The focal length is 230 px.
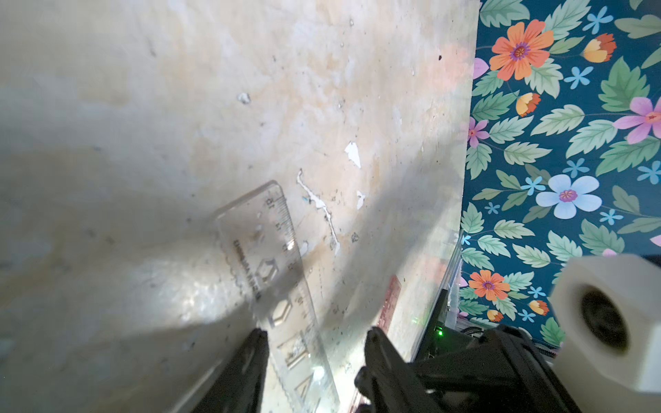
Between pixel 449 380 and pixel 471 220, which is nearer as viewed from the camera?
pixel 449 380

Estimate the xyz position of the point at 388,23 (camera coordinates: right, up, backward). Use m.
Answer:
(0.044, 0.110, -0.147)

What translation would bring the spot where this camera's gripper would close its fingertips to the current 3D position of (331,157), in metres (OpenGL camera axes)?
(0.005, 0.074, -0.020)

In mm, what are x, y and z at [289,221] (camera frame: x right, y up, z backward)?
(-13, -5, -98)

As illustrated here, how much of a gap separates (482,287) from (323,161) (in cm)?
72.5

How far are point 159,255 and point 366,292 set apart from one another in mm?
138

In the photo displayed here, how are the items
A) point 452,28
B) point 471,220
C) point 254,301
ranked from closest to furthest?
point 254,301, point 452,28, point 471,220

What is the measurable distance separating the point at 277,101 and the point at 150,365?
8.7cm

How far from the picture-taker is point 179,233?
6.6 centimetres

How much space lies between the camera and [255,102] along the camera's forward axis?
0.08 metres

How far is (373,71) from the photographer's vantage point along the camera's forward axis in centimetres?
13.8

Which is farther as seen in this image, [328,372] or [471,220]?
[471,220]

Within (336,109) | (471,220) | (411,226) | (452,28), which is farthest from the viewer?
(471,220)

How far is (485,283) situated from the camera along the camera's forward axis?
0.63 m

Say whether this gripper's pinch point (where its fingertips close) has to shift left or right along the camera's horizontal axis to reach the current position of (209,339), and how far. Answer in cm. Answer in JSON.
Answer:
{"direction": "left", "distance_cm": 3.6}

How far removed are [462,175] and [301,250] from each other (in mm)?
489

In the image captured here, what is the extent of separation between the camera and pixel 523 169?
49.5cm

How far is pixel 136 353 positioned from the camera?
61 millimetres

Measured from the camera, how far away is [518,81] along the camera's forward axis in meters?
0.45

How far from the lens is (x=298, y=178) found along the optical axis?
99 mm

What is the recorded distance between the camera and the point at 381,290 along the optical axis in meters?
0.19

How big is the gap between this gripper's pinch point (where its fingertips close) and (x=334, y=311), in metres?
0.04

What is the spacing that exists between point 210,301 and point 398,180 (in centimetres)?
16.2

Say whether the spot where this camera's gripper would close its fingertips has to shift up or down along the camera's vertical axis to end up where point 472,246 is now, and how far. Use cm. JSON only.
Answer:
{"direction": "down", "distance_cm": 4.6}

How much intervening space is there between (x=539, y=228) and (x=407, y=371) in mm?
640

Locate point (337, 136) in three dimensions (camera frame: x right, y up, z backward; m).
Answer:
(0.009, 0.034, -0.117)

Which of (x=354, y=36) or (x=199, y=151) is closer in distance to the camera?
(x=199, y=151)
